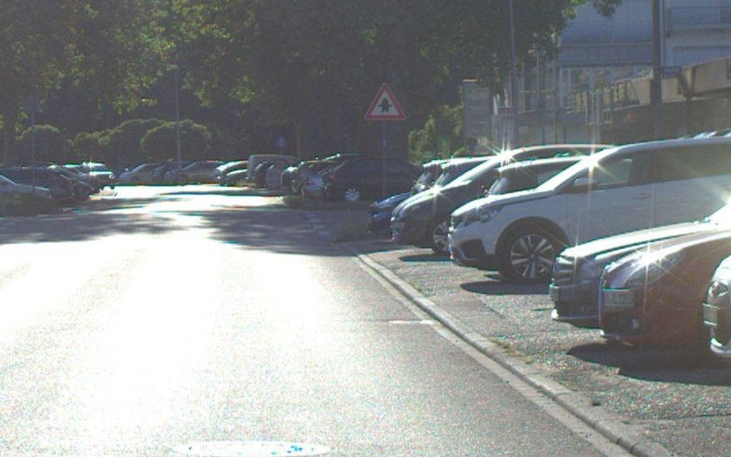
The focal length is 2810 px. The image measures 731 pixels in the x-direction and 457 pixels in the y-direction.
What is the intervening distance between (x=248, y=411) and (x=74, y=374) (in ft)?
10.7

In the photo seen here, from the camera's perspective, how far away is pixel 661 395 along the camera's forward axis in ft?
62.2

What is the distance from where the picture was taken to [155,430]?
55.1 ft

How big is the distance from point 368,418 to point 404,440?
4.88 feet

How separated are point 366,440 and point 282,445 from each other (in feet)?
1.80

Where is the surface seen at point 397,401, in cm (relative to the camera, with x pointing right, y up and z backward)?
(21, -116, -1909)

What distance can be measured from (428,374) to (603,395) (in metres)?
2.65

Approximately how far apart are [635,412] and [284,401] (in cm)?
257

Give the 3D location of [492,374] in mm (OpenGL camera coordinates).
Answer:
(995, -1131, -22083)

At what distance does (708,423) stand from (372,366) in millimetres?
6129

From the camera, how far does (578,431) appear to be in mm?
17221

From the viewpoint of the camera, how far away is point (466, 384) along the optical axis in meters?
20.8

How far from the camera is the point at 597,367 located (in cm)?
2186

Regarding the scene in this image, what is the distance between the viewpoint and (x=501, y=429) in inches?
676

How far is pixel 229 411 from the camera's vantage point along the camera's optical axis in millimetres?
18127

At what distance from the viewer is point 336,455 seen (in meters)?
15.2

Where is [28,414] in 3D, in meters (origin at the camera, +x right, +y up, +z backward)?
(-2.14, -1.17, -17.81)

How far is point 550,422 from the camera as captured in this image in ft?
58.1
